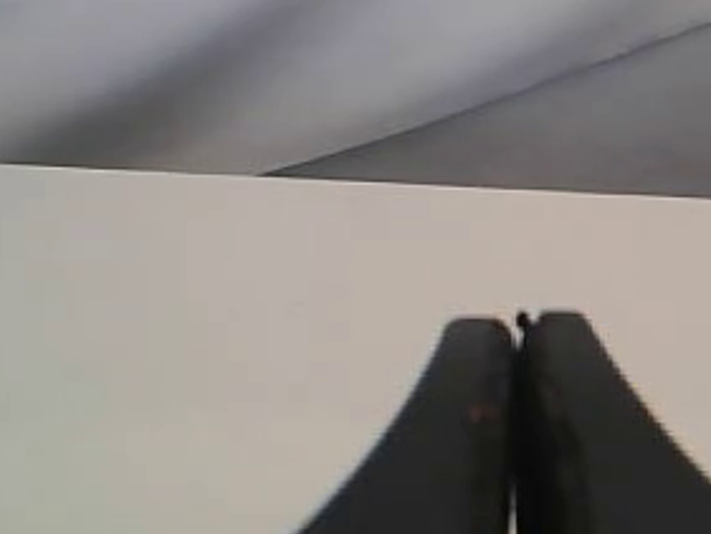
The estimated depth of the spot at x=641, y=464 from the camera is 8.8 centimeters.
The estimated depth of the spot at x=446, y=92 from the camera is 96.6 centimeters.
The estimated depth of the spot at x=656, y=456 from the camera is 8.9 centimeters.
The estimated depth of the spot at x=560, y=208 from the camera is 69.4 centimeters.
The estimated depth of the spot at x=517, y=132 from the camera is 98.6 centimeters.
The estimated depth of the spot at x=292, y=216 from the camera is 67.1 centimeters.
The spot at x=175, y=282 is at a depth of 60.6 centimeters.
